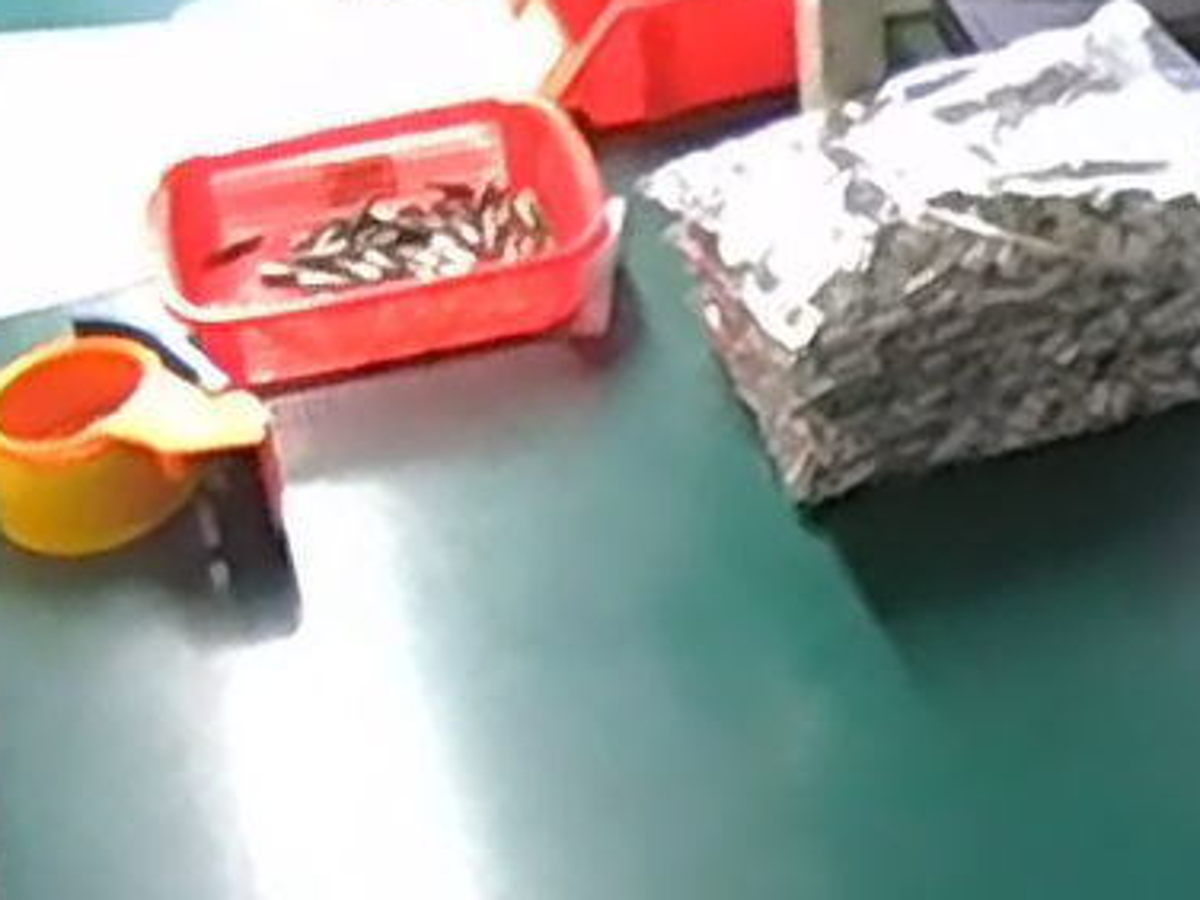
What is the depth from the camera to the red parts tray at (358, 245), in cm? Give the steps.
Opposite edges: (169, 286), (617, 205)
Actual size across the view ≈ 23.5 cm
Size in the image = √((617 - 169)² + (286 - 205)²) = 455 px
Focal length ≈ 2230 px
Distance from the camera = focal length × actual size / size in the image = 2230 × 23.5 / 455 = 115.2 cm
